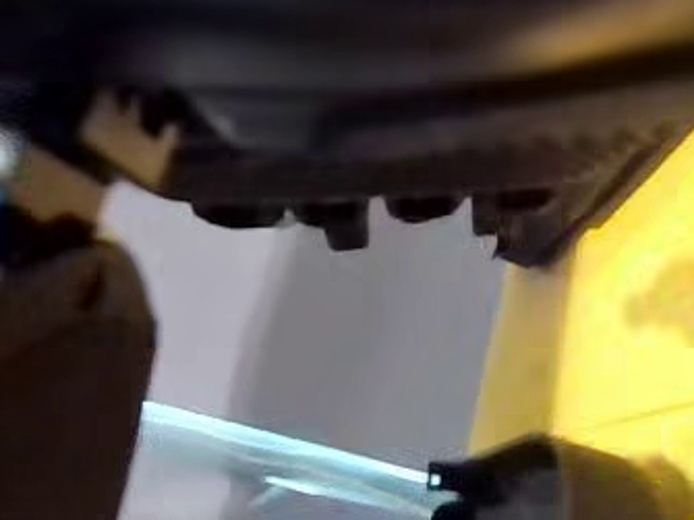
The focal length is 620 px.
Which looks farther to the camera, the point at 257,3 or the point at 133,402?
the point at 133,402

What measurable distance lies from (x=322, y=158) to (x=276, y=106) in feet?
0.034

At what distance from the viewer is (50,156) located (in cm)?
6.3

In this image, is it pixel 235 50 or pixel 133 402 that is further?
pixel 133 402

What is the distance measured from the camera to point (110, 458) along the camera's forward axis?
0.252 feet

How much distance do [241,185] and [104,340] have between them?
2.4cm

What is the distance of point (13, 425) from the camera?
0.191ft

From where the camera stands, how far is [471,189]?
0.079 metres

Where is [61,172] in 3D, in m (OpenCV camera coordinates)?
(-0.029, -0.009, 0.065)

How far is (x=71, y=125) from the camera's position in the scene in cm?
6.1

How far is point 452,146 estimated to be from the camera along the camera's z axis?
0.066 metres

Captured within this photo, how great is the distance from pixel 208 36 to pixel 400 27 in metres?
0.015

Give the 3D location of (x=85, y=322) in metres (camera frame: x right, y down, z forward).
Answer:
(-0.028, 0.007, 0.067)

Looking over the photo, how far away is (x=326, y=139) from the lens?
0.063 m

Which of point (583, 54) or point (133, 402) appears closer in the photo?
point (583, 54)

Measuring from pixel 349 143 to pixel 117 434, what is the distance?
46mm

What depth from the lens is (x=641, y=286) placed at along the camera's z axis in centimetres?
27.0

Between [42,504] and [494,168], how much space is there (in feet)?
0.206

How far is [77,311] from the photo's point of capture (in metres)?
0.066

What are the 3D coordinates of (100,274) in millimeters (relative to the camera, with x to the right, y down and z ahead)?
(-27, 2, 68)
